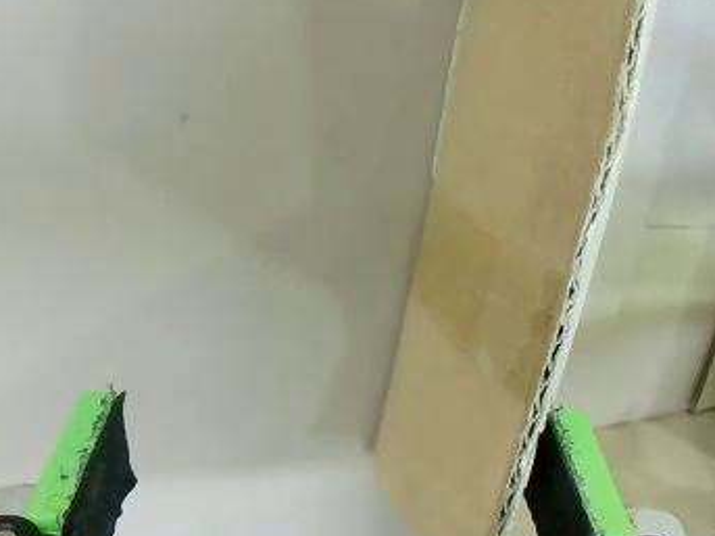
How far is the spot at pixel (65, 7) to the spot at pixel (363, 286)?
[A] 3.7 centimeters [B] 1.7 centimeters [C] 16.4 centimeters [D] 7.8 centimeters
C

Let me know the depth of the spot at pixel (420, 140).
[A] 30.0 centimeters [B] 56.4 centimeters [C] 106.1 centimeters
A

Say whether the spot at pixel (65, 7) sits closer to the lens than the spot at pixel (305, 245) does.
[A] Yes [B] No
A

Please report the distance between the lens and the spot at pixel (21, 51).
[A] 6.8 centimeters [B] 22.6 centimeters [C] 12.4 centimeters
B

